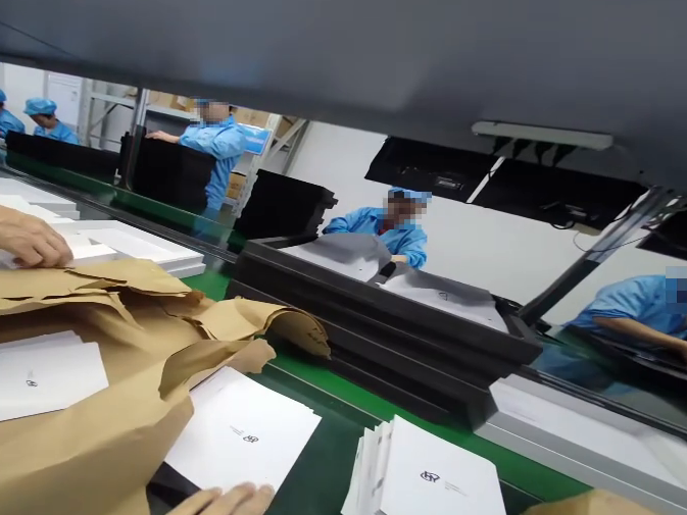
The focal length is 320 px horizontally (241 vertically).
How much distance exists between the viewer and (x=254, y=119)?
2.394 meters

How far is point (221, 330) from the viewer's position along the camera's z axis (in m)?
0.400

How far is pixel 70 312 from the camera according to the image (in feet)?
1.307

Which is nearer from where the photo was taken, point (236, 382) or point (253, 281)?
point (236, 382)

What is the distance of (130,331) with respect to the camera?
0.419 m

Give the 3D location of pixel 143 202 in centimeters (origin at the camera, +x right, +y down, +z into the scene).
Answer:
(-119.0, -45.6, 174.3)

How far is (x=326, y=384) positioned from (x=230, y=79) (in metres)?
1.592

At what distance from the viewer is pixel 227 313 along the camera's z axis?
0.442 metres

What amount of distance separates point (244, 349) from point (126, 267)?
0.289m

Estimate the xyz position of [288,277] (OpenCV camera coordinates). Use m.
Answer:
(-0.085, 0.043, 0.499)

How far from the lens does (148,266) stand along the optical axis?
494 millimetres

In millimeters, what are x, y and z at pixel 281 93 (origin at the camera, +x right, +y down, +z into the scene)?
(-247, -839, 1300)

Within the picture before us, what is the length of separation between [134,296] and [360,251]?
0.453 meters

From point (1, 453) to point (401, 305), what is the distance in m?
0.443

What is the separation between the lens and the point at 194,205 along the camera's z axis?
5.827 feet

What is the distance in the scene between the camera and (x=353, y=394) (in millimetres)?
502

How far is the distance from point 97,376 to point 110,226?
0.676 metres

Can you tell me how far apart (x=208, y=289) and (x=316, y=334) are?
0.381 m

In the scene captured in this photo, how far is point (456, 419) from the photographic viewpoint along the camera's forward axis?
523mm
